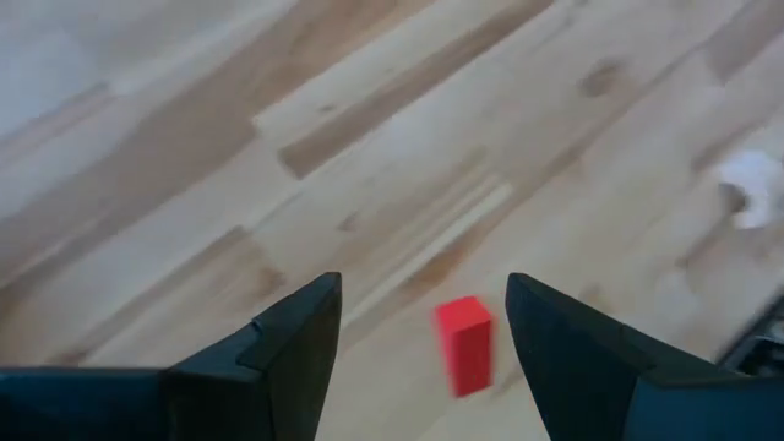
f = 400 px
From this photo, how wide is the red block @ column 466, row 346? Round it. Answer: I'd estimate 3 cm.
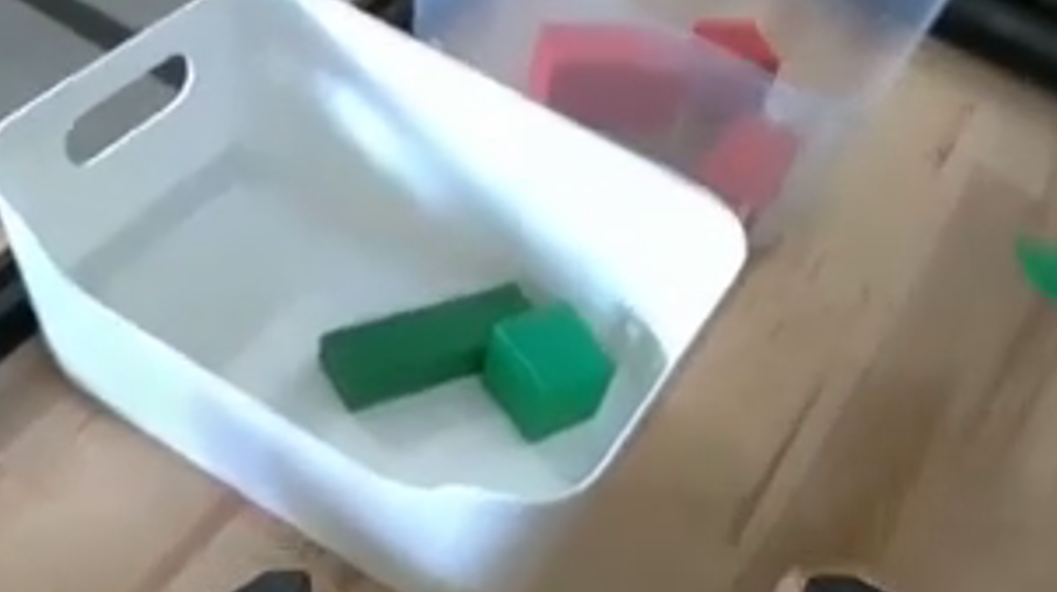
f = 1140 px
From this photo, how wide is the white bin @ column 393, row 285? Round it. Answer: I'd estimate 21 cm.
